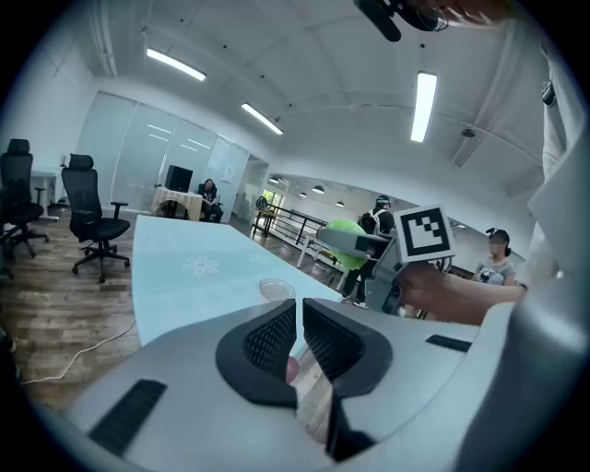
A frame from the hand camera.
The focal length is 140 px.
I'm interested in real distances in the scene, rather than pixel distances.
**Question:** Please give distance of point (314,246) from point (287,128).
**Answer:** About 3.88 metres.

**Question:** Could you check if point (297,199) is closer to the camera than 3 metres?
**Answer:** No.

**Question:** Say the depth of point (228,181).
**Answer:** About 3.61 metres.

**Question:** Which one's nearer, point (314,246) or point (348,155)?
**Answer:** Point (348,155).

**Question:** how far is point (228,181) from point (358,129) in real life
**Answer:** About 3.81 metres.

